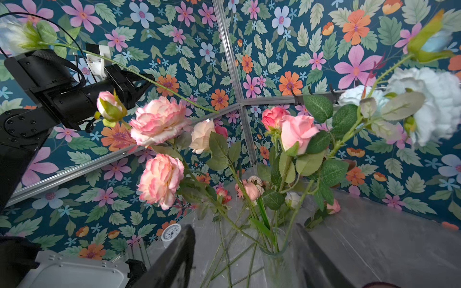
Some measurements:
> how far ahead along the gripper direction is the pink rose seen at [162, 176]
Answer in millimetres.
99
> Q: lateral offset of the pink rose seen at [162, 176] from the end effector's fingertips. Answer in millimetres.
left 96
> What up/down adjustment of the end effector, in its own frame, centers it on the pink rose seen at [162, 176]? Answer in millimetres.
down 41
